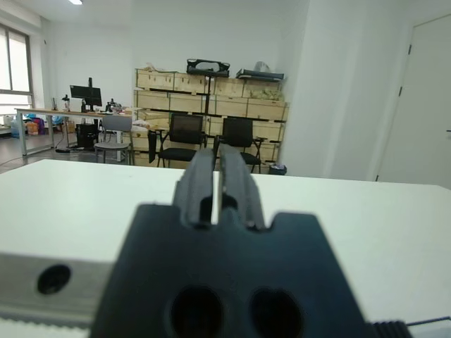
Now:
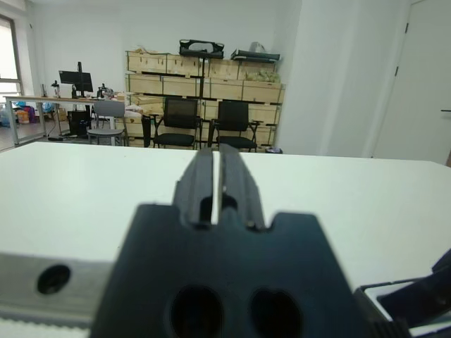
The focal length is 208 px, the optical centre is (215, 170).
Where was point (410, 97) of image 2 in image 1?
[414, 117]
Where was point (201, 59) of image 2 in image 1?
[207, 77]
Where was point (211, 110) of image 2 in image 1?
[216, 127]
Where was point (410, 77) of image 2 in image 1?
[414, 97]
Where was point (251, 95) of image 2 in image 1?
[256, 112]
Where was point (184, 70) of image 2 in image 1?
[190, 88]
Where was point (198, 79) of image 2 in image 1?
[204, 97]
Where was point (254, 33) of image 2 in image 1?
[259, 53]
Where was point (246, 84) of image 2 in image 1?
[250, 102]
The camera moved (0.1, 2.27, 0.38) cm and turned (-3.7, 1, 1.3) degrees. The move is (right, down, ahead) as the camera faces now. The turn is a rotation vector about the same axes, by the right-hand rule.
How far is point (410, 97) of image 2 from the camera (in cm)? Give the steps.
Match in image 1: (414, 117)
Lens distortion: too large to triangulate
Depth by eye ≈ 201.0 cm
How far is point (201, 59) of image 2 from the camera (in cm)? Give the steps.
Match in image 1: (207, 77)
Lens distortion: small
With the camera's turn undone = (207, 77) rotated by (3.7, -1, -1.3) degrees = (201, 61)
Disparity in y = 61 − 59 = 2 px, too small to triangulate
Depth by eye ≈ 272.9 cm
